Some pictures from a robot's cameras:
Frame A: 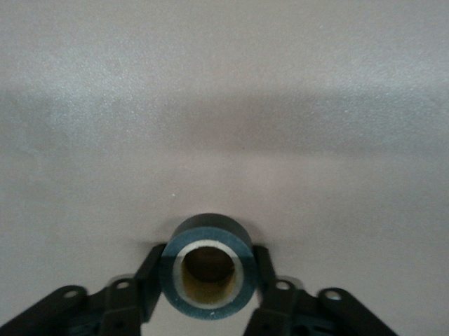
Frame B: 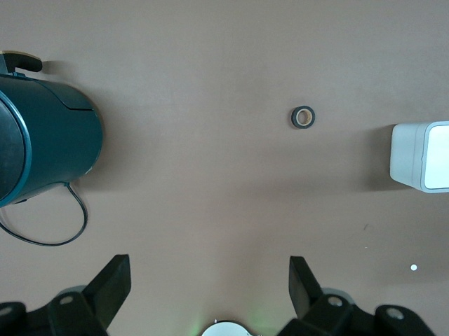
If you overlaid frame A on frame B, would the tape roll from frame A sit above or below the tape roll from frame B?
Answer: Below.
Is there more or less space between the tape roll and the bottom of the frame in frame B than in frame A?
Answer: More.
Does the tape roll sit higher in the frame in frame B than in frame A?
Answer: Yes.
